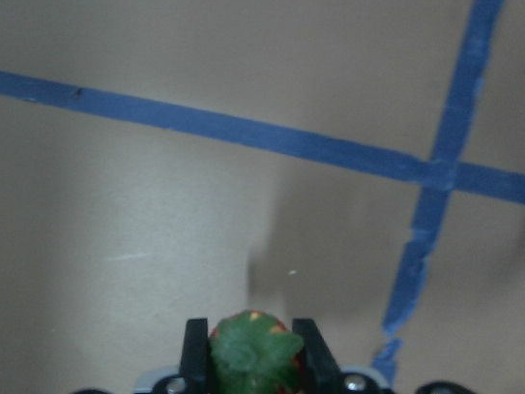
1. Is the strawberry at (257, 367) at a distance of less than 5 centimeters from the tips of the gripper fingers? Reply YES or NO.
YES
